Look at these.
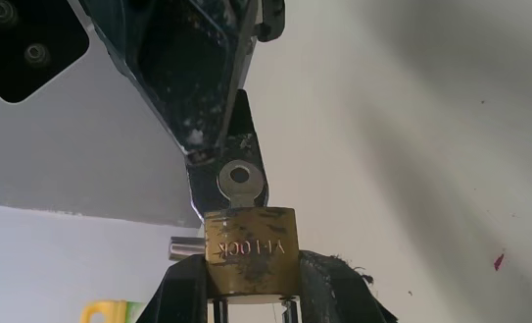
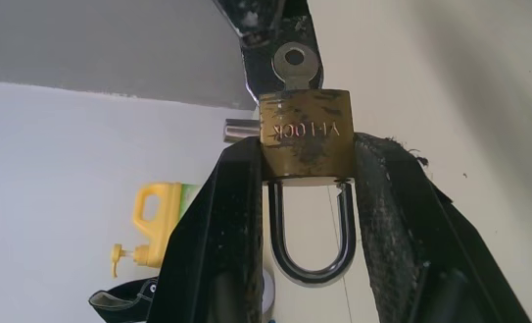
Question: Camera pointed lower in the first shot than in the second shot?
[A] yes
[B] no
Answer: B

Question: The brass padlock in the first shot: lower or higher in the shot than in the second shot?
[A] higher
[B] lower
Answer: B

